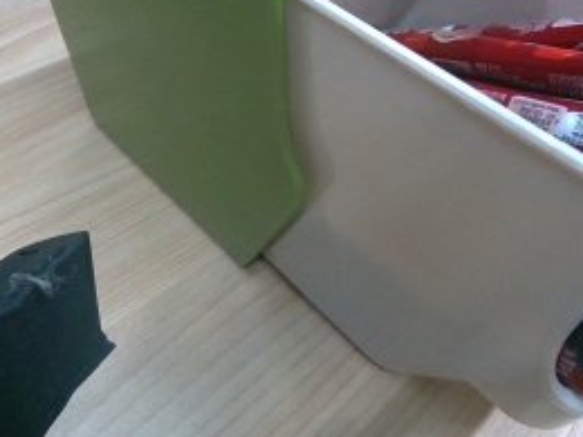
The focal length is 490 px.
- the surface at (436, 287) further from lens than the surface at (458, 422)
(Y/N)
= N
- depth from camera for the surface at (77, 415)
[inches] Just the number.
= 6.1
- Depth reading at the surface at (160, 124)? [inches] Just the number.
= 7.0
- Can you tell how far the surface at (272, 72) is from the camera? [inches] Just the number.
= 4.4
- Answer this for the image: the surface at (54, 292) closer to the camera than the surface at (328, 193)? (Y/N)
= Y
